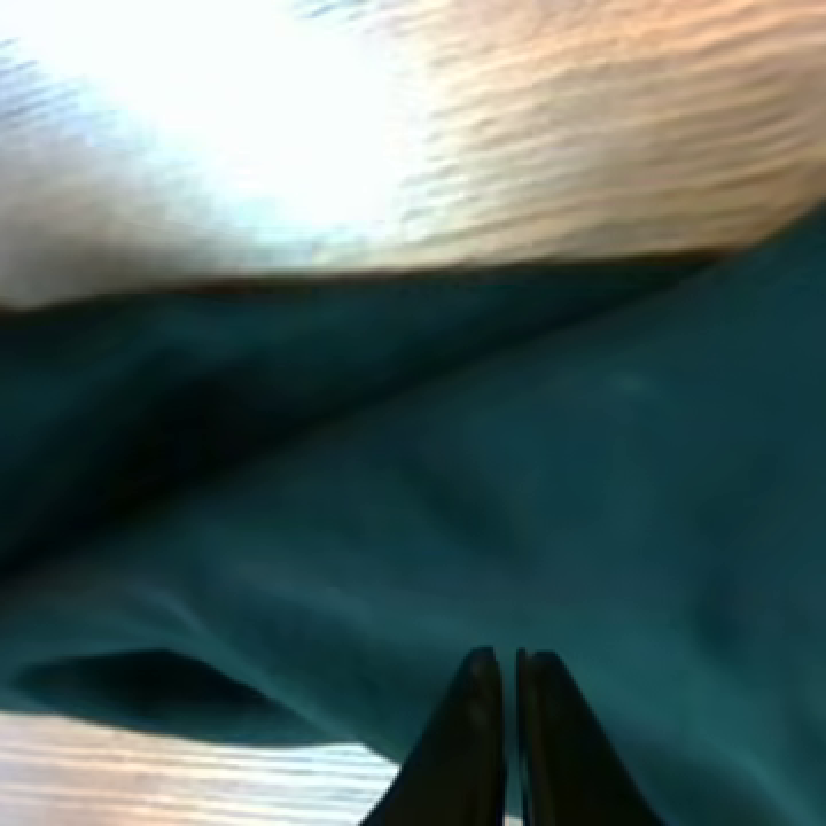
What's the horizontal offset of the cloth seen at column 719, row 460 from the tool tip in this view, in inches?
1.4 in to the right
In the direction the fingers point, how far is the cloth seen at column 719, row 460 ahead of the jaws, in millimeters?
Approximately 49 mm
